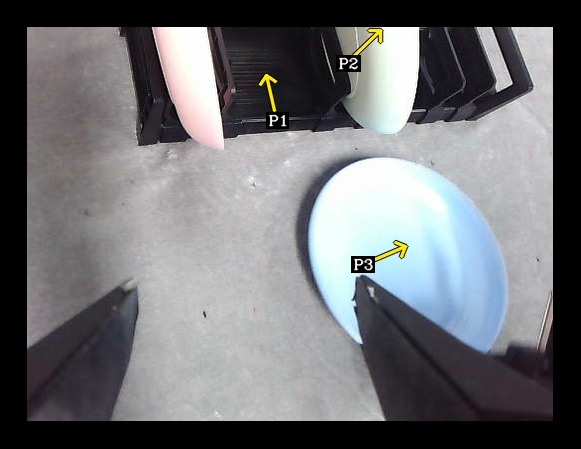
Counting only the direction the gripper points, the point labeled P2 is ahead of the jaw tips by 216 millimeters.
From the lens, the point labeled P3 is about 452 millimeters away.
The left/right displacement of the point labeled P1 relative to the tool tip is 18 millimeters right.
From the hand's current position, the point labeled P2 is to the right.
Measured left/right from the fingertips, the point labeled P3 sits 158 millimeters right.
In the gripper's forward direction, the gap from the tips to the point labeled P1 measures 350 millimeters.
